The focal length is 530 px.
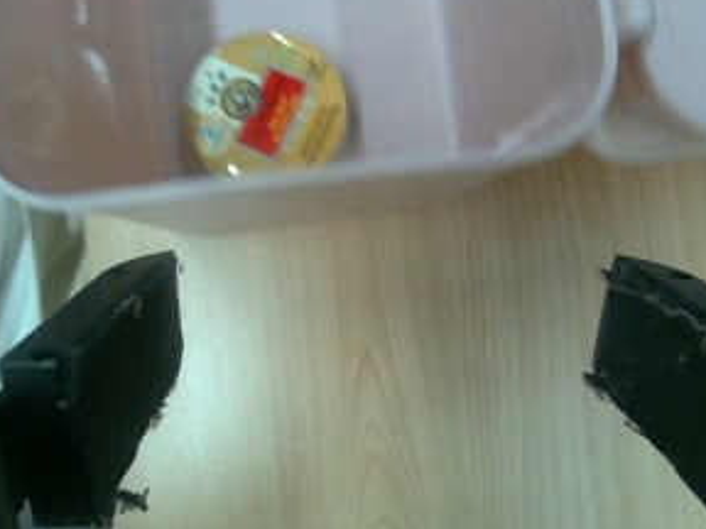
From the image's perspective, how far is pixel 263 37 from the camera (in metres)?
0.229

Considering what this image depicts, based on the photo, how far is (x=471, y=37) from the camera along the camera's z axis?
0.796 ft

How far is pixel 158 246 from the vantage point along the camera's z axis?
0.254 m

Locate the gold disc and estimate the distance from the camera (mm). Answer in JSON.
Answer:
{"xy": [268, 104], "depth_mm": 228}

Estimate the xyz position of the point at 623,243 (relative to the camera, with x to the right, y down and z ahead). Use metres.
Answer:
(0.129, -0.010, 0.258)

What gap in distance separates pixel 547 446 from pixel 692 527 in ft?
0.256

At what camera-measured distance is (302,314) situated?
9.96 inches

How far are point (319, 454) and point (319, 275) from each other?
8.4 centimetres

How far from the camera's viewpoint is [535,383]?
255mm

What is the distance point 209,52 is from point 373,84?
0.263ft

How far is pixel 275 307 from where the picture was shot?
9.95 inches

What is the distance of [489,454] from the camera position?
254 mm

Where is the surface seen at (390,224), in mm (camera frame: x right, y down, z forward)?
(18, -19, 256)

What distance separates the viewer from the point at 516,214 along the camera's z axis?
257 millimetres

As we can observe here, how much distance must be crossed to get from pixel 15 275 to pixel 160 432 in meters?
0.110
